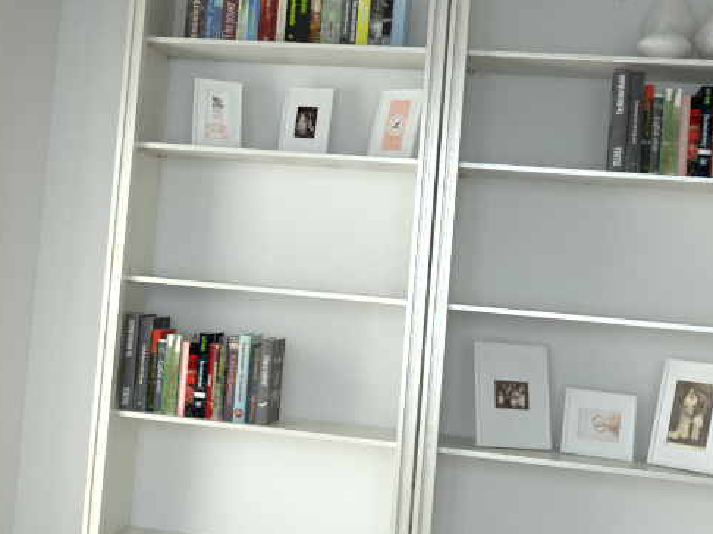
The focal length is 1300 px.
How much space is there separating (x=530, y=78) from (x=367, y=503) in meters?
1.42

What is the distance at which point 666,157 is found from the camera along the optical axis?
3687mm

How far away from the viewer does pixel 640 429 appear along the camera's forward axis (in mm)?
4018

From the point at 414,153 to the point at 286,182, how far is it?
420 millimetres

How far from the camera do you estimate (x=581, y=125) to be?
4.05 metres

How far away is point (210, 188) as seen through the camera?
4.22m

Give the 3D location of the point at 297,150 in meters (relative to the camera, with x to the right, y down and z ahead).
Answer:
(-0.19, -0.36, 4.05)

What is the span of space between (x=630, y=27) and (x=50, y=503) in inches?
94.7

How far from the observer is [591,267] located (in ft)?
13.3

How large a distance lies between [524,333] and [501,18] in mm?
983

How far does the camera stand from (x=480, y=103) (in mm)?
4098

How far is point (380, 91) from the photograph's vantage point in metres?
4.15

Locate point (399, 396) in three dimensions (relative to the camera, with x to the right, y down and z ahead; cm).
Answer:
(13, 40, 412)

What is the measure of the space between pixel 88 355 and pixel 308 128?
1.06 meters

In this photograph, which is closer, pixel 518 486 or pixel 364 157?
pixel 364 157

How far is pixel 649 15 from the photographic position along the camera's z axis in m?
3.93

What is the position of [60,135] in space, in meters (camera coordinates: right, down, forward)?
(-0.99, -0.44, 4.29)

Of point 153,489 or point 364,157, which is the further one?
point 153,489

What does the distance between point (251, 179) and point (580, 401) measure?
1.23 m

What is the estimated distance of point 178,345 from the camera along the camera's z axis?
3.92 meters

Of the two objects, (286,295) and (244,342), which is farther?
(286,295)
